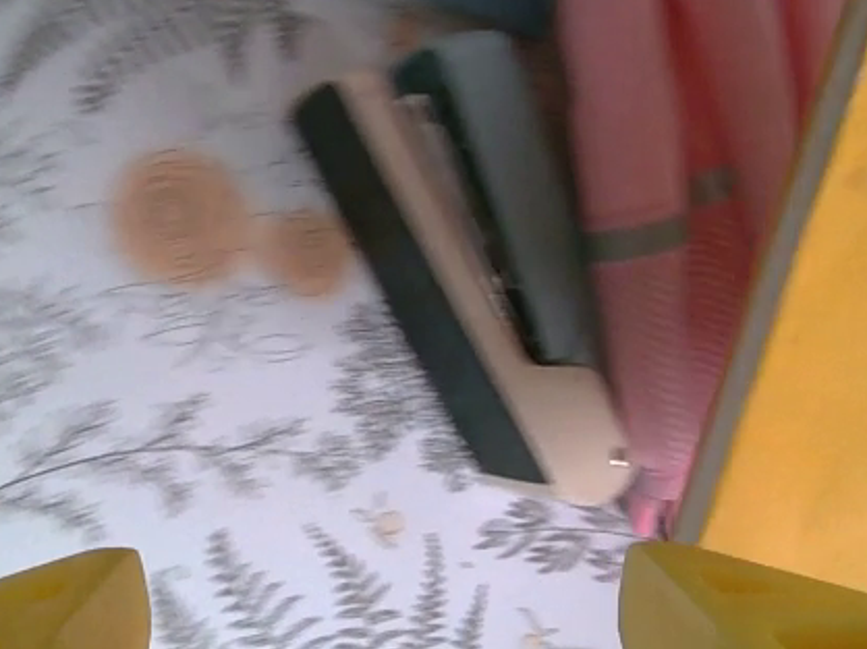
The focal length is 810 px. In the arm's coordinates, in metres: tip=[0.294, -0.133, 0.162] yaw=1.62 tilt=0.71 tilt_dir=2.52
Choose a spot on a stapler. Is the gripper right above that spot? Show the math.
Stapler: pixel (471, 264)
Going straight down, the gripper lands at: (136, 450)
Error right in the picture ≈ 0.086 m
Error up in the picture ≈ 0.051 m
Picture right, in the arm's axes = (cos(yaw), sin(yaw)) = (cos(1.62), sin(1.62)) = (-0.049, 0.999)
Picture up, in the arm's axes = (-sin(yaw), cos(yaw)) = (-0.999, -0.049)
Move = error right × picture right + error up × picture up = 0.086 × (-0.049, 0.999) + 0.051 × (-0.999, -0.049) = (-0.055, 0.083) m
Goal = tip + move = (0.294, -0.133) + (-0.055, 0.083) = (0.239, -0.050) m
Length of the move = √((-0.055)² + 0.083²) = 0.100 m
Lined up (within 0.02 m)? 0.100 ≥ 0.02, so no
